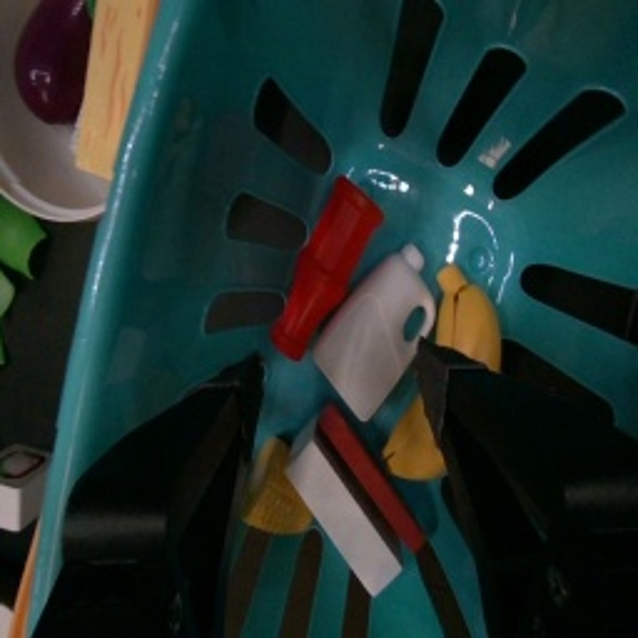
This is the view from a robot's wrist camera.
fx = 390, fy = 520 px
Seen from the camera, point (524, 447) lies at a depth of 80mm.
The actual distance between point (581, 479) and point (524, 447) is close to 11mm.
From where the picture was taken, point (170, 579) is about 71mm away.
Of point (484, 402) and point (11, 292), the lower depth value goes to point (484, 402).
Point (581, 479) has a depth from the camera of 71mm.
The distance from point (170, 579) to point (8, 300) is 248mm.
